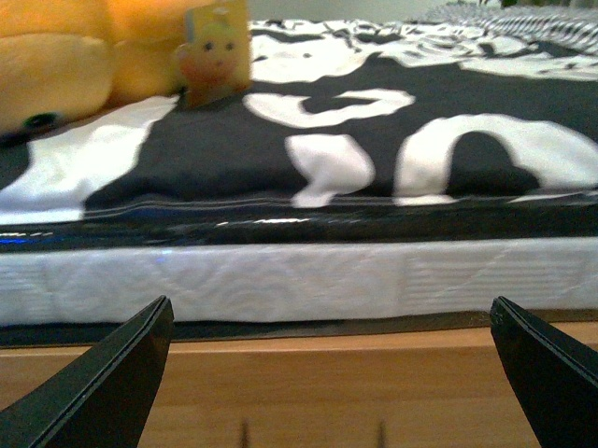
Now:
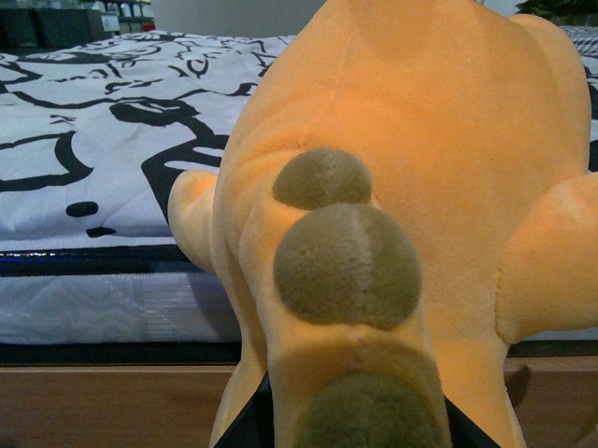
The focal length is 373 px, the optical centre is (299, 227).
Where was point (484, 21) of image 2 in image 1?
out of view
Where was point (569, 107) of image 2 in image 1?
out of view
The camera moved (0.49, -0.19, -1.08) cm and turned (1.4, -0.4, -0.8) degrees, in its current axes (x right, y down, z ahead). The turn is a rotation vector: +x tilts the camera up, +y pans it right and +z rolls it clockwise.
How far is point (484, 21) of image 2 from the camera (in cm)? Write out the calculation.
In image 1: out of view, so can't triangulate
Depth ≈ 11.1 cm
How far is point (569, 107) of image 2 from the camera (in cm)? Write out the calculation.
In image 1: out of view, so can't triangulate
Depth ≈ 12.3 cm
